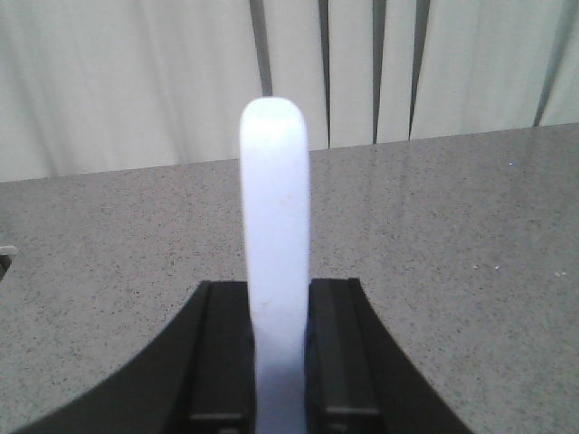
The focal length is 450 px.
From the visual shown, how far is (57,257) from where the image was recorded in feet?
1.934

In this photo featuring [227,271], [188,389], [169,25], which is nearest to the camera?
[188,389]

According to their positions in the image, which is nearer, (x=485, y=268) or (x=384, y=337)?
(x=384, y=337)

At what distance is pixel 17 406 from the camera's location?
42.2cm

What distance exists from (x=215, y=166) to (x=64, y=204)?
9.38 inches

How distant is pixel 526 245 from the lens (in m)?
0.550

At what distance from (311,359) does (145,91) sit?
2.224 feet

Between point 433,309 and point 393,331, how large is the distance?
2.13 inches

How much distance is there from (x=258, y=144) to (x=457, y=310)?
0.456 m

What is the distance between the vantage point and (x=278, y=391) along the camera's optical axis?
0.324 ft

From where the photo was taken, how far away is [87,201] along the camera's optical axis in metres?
0.691

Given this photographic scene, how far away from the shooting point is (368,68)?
2.287 ft

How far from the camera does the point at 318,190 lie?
2.206 feet

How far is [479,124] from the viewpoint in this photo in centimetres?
79.1

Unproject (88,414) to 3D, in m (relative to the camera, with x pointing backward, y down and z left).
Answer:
(-0.064, 0.031, 0.027)

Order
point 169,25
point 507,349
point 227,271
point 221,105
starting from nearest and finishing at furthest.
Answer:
point 507,349 < point 227,271 < point 169,25 < point 221,105

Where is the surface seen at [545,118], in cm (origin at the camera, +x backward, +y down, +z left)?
(-78.8, -14.0, -46.4)

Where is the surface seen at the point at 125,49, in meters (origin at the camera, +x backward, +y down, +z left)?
(-0.659, -0.220, 0.227)

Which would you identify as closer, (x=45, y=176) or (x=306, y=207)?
(x=306, y=207)

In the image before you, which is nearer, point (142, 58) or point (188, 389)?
point (188, 389)

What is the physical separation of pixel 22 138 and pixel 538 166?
2.669ft

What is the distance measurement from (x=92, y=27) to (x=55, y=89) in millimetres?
127

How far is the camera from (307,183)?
3.50 inches
